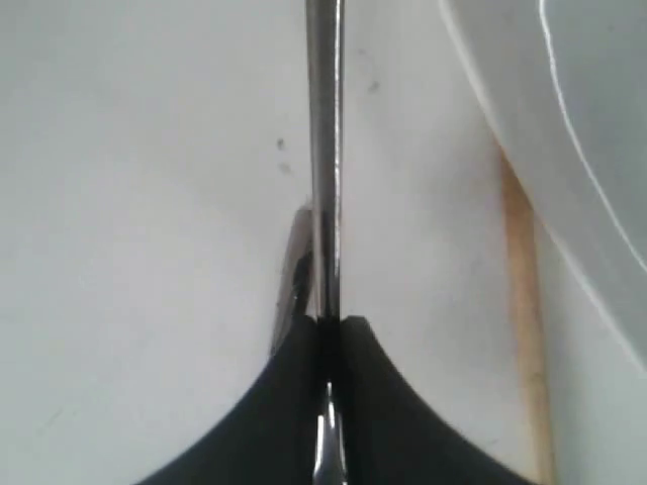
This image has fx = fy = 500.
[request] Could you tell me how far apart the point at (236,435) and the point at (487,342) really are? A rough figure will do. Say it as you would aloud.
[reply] Ten centimetres.
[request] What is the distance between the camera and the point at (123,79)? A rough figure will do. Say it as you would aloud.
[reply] Sixteen centimetres.
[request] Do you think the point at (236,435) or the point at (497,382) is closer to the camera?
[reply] The point at (236,435).
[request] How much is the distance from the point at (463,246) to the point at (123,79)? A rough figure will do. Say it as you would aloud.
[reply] Twelve centimetres.
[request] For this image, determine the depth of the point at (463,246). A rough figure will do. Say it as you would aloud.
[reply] Fifteen centimetres.
